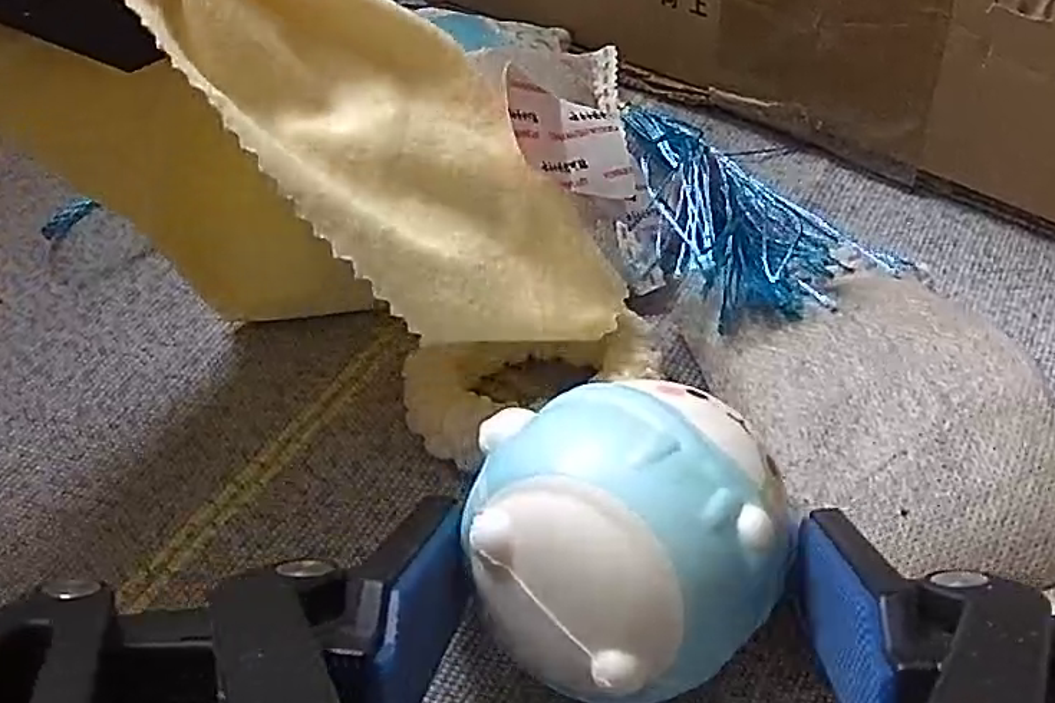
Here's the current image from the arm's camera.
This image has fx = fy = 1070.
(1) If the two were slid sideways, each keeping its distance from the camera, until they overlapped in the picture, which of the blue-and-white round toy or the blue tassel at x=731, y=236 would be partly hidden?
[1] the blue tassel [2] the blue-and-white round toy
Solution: 1
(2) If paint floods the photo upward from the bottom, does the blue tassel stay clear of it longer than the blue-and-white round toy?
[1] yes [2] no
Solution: 1
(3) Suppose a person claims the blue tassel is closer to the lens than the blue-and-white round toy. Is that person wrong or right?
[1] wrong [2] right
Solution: 1
